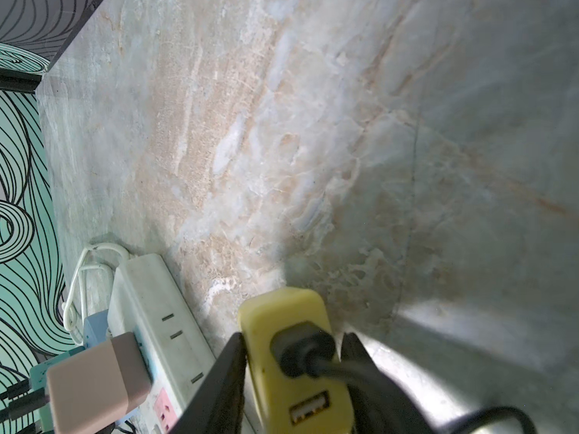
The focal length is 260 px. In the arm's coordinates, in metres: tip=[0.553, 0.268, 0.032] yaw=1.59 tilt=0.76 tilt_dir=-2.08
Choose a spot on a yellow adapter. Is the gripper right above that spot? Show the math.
Yellow adapter: pixel (288, 375)
Where the gripper would land: (289, 348)
Offset right in the image ≈ 0.013 m
Offset up in the image ≈ 0.007 m (measured in the arm's xy plane; from this camera angle, the point appears below the landing spot)
Image right, in the arm's axes = (cos(yaw), sin(yaw)) = (cos(1.59), sin(1.59)) = (-0.019, 1.000)
Image up, in the arm's axes = (-sin(yaw), cos(yaw)) = (-1.000, -0.019)
Move = offset right × image right + offset up × image up = 0.013 × (-0.019, 1.000) + 0.007 × (-1.000, -0.019) = (-0.007, 0.013) m
Target = tip + move = (0.553, 0.268) + (-0.007, 0.013) = (0.546, 0.281) m
Length of the move = √((-0.007)² + 0.013²) = 0.015 m
Lined up (within 0.02 m)? 0.015 < 0.02, so yes
